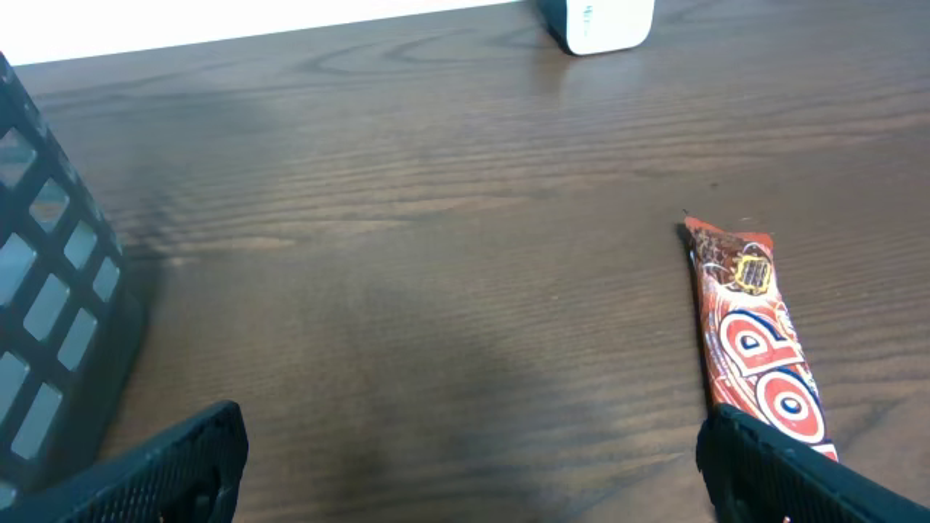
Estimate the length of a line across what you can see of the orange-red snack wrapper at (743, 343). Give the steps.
Real span ≈ 4.5 cm
Edge pixels: (705, 356), (794, 328)
Span in pixels = √((794 - 705)² + (356 - 328)²) = 93 px
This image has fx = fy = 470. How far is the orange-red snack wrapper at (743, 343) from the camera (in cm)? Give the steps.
Depth = focal length × real span / span in pixels = 470 × 4.5 / 93 = 22.7 cm
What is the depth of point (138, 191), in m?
0.337
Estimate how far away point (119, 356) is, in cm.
22.6
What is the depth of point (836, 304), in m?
0.262
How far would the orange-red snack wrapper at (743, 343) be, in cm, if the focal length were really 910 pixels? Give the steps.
Depth = focal length × real span / span in pixels = 910 × 4.5 / 93 = 44.0 cm
